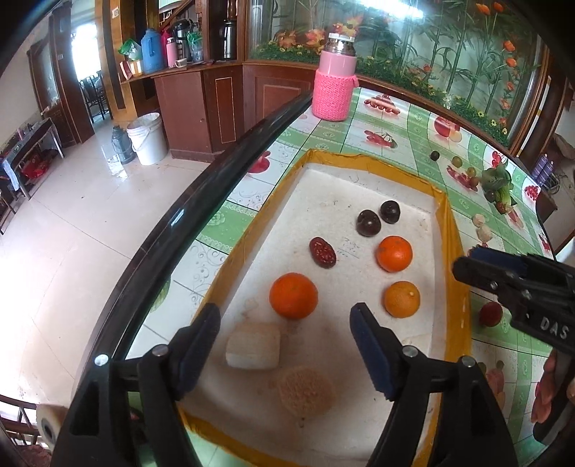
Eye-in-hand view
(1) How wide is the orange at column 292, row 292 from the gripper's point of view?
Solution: 0.035 meters
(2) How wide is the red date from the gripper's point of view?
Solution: 0.019 meters
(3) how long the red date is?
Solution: 0.030 meters
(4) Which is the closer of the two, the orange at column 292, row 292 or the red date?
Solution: the orange
